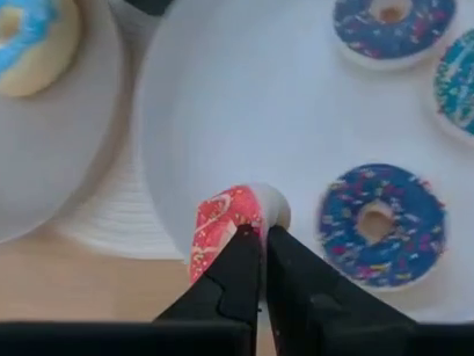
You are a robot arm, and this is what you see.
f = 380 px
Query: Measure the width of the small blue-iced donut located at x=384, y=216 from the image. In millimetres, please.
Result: about 43 mm
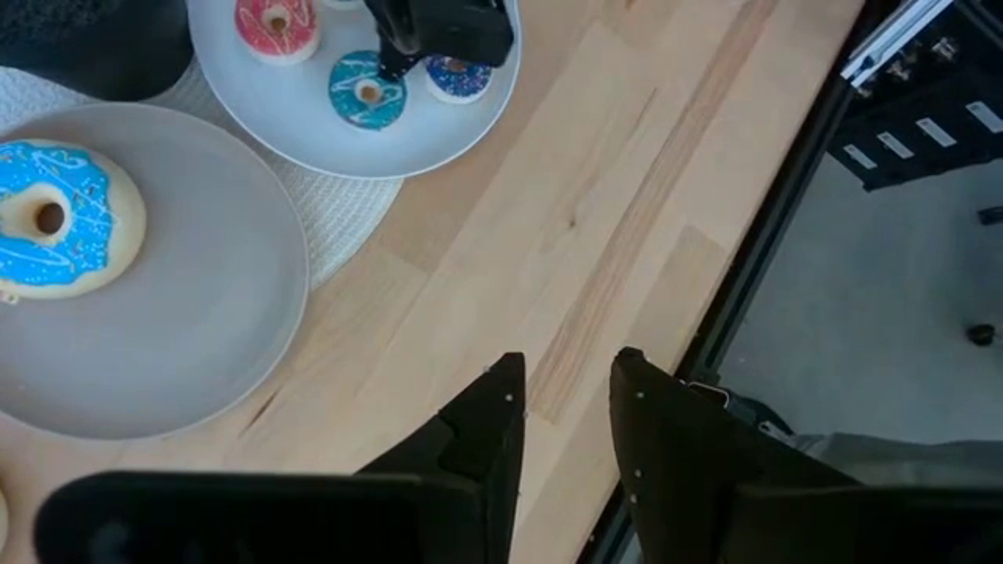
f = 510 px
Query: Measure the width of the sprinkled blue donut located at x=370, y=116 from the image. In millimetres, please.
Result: about 47 mm
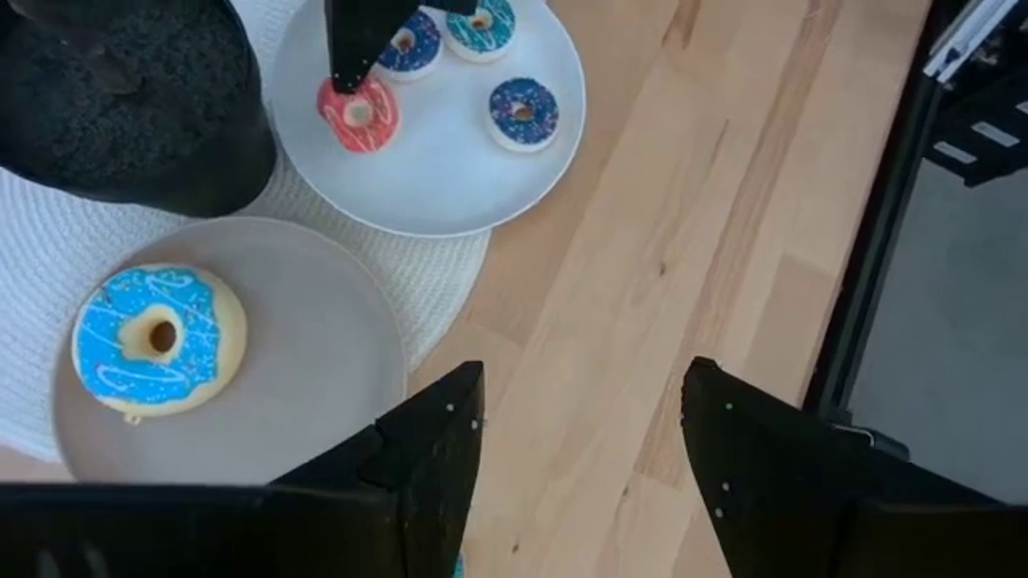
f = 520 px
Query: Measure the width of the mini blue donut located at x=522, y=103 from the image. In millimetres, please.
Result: about 44 mm
